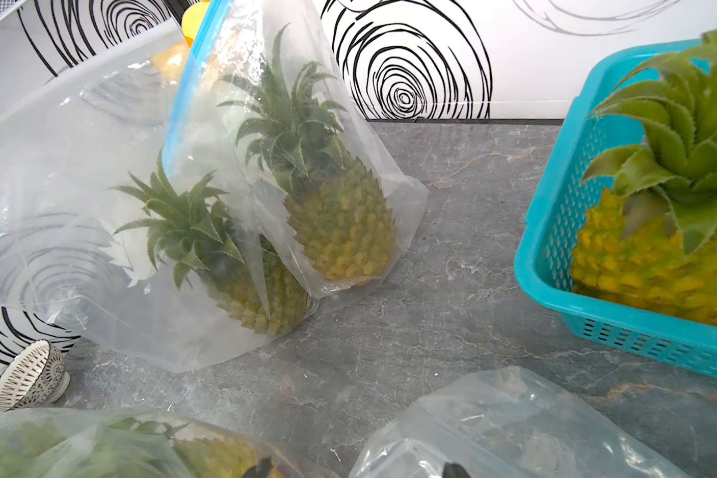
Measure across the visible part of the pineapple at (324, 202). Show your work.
True size ≈ 21.7 cm
Opposite edges: (263, 60), (359, 282)
Size in pixels = √((359 - 263)² + (282 - 60)²) = 242 px
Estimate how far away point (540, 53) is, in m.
0.427
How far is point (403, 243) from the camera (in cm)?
41.5
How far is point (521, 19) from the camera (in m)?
0.410
